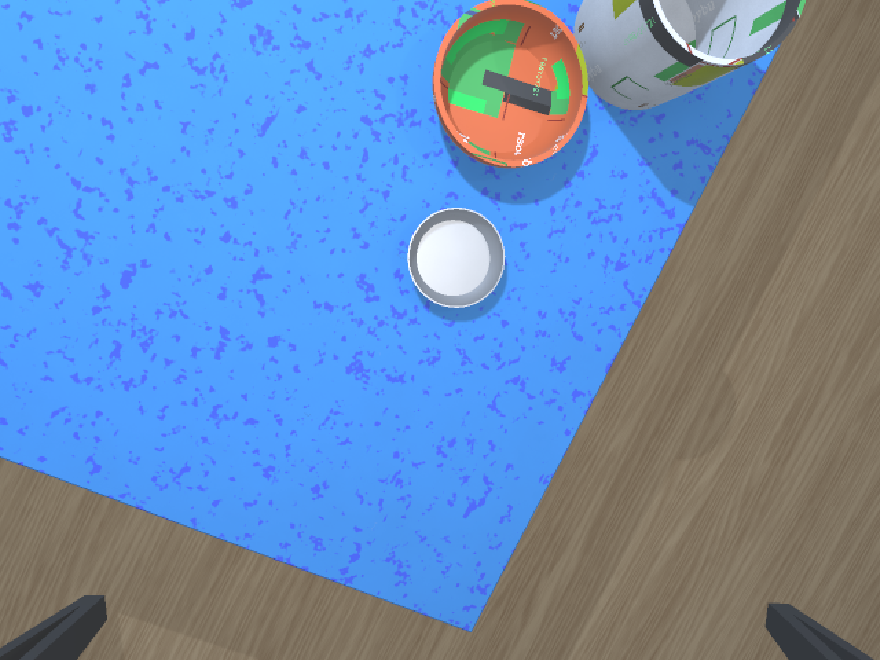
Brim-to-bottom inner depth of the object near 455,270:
1.2cm
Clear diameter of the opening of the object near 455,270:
6.8cm
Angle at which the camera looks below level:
78°
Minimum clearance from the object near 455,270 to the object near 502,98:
3.2cm
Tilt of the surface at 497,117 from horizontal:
0°
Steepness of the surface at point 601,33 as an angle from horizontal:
89°
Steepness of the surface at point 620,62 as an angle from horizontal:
89°
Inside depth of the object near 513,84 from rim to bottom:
2.8cm
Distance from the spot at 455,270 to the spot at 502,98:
12.6cm
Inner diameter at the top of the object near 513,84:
9.7cm
